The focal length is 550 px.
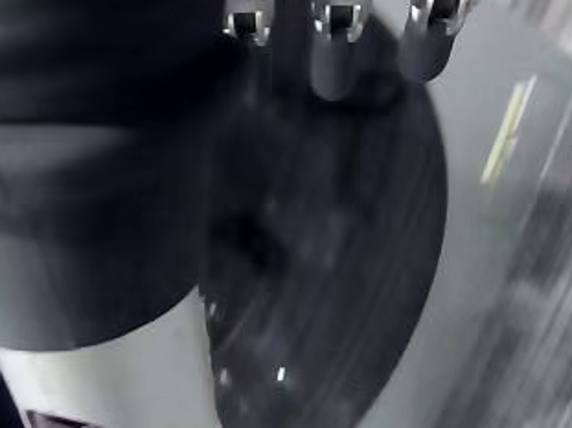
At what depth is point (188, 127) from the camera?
0.059 m

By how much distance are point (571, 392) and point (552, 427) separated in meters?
0.045

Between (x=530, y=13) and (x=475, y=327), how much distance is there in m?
0.377

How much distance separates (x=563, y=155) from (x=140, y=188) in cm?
65.2

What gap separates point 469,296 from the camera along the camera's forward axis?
25.39 inches

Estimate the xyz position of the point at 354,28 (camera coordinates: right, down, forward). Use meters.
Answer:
(0.021, -0.057, 0.169)

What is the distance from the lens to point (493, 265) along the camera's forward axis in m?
0.653

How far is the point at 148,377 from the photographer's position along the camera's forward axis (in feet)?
0.219

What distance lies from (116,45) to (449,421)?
0.739 meters

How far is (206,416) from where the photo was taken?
7.7 centimetres

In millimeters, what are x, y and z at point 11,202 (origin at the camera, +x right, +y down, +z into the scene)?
(-27, -1, 54)

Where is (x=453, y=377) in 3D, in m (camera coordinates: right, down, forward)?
(0.204, 0.199, 0.695)

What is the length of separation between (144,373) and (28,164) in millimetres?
29

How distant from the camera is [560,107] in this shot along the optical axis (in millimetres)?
621

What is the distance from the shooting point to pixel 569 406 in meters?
0.605

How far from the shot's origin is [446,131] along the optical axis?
49.6 centimetres

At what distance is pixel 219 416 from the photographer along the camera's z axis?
0.456 m

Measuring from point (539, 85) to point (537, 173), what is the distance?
0.109 meters
